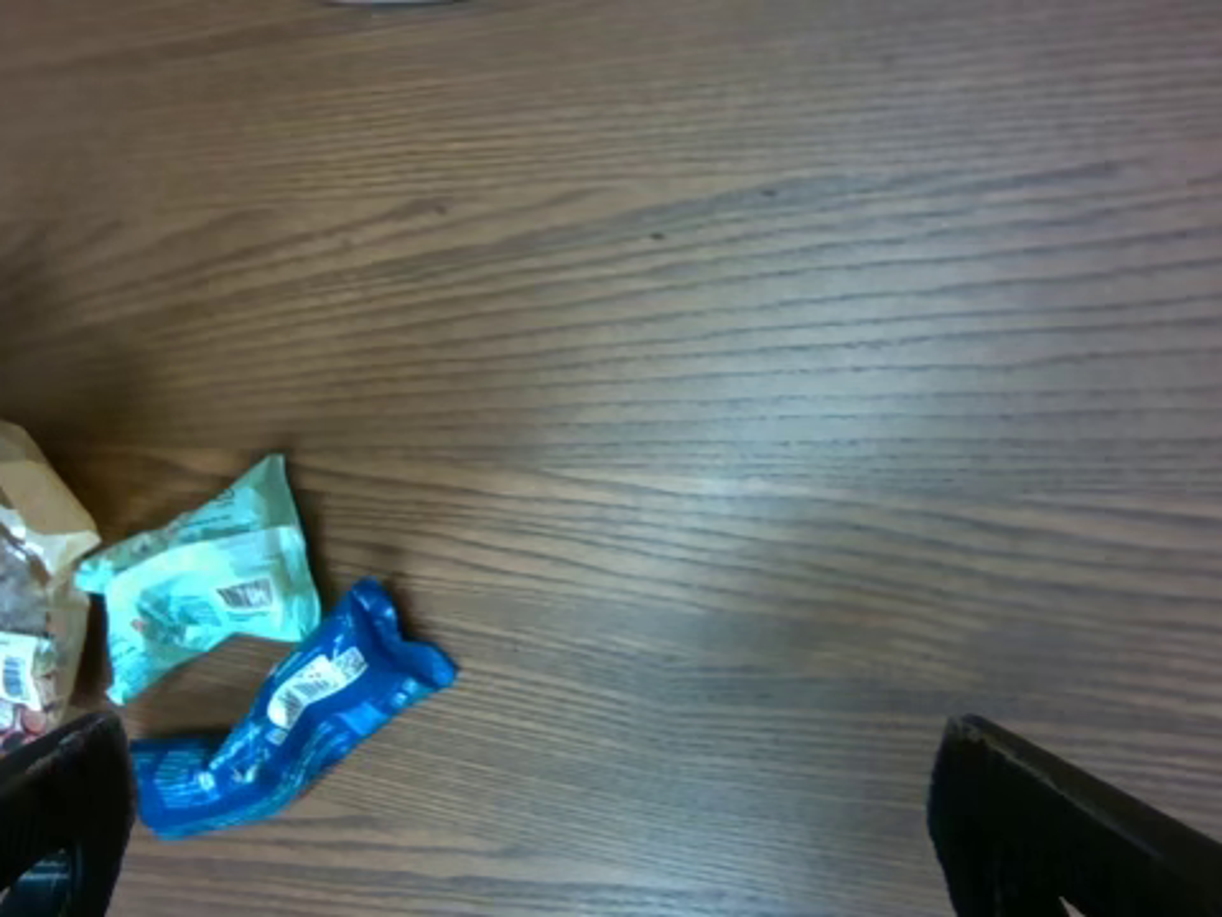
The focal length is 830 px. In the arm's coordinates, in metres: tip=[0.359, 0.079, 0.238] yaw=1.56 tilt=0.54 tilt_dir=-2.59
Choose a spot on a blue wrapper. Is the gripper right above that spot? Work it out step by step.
Blue wrapper: at (215, 785)
Where the gripper would land: (720, 557)
Gap right in the picture ≈ -0.206 m
Gap up in the picture ≈ -0.100 m
Picture right, in the arm's axes = (cos(yaw), sin(yaw)) = (cos(1.56), sin(1.56)) = (0.011, 1.000)
Picture up, in the arm's axes = (-sin(yaw), cos(yaw)) = (-1.000, 0.011)
Move = gap right · picture right + gap up · picture up = -0.206 · (0.011, 1.000) + (-0.100) · (-1.000, 0.011) = (0.098, -0.207) m
Target = tip + move = (0.359, 0.079) + (0.098, -0.207) = (0.457, -0.128) m
Length of the move = √(0.098² + (-0.207)²) = 0.229 m
Lined up (within 0.02 m)? 0.229 ≥ 0.02, so no
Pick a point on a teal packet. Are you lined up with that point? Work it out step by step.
Teal packet: at (204, 582)
Where the gripper would land: (720, 557)
Gap right in the picture ≈ -0.225 m
Gap up in the picture ≈ -0.016 m
Picture right, in the arm's axes = (cos(yaw), sin(yaw)) = (cos(1.56), sin(1.56)) = (0.011, 1.000)
Picture up, in the arm's axes = (-sin(yaw), cos(yaw)) = (-1.000, 0.011)
Move = gap right · picture right + gap up · picture up = -0.225 · (0.011, 1.000) + (-0.016) · (-1.000, 0.011) = (0.014, -0.225) m
Target = tip + move = (0.359, 0.079) + (0.014, -0.225) = (0.373, -0.146) m
Length of the move = √(0.014² + (-0.225)²) = 0.225 m
Lined up (within 0.02 m)? 0.225 ≥ 0.02, so no
